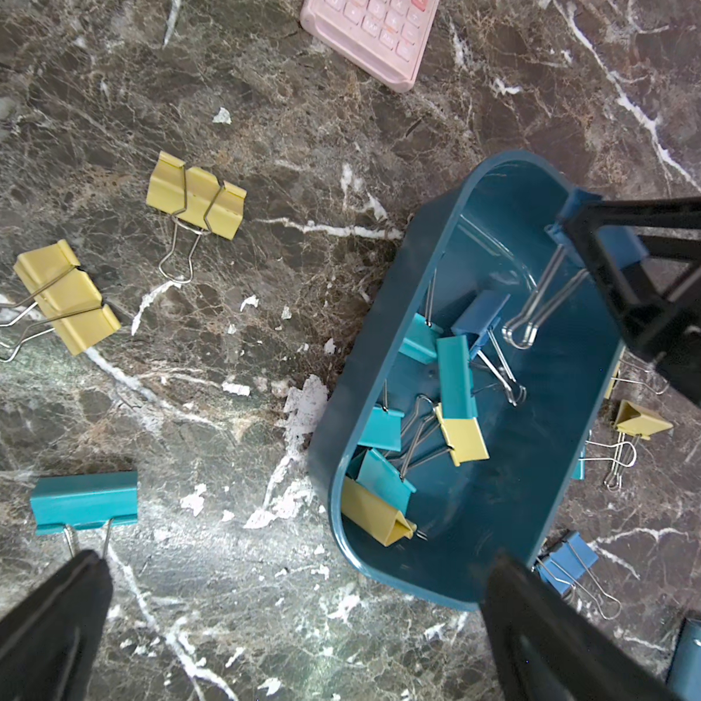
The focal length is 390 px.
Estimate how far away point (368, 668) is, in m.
0.299
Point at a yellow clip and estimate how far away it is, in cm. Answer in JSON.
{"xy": [367, 509], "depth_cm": 23.8}
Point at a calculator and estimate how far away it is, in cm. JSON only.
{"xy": [378, 33], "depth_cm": 23.8}
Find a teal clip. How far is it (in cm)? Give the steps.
Position in the image: (79, 502)
Endpoints: (81, 475), (88, 529)
Span in pixels = sqrt((88 - 81)**2 + (529 - 475)**2) = 54 px
Real span ~ 2.8 cm
Depth = focal length * real span / span in pixels = 390 * 2.8 / 54 = 20.2 cm
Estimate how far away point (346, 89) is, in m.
0.250
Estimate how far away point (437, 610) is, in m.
0.316
